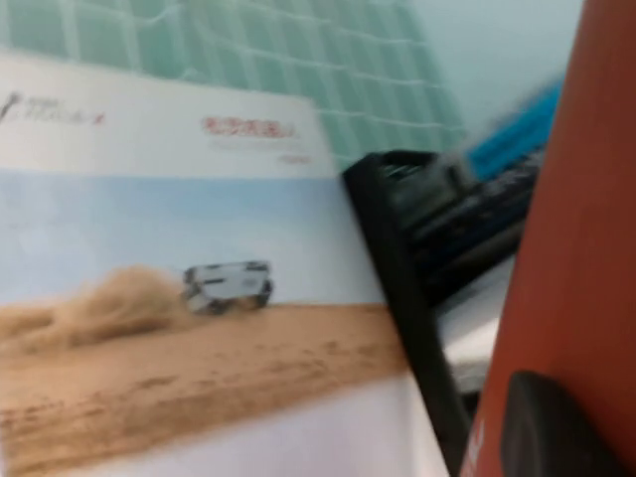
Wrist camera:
direct distance the spot at pixel column 398, row 397–the black book holder at column 398, row 278	70 millimetres
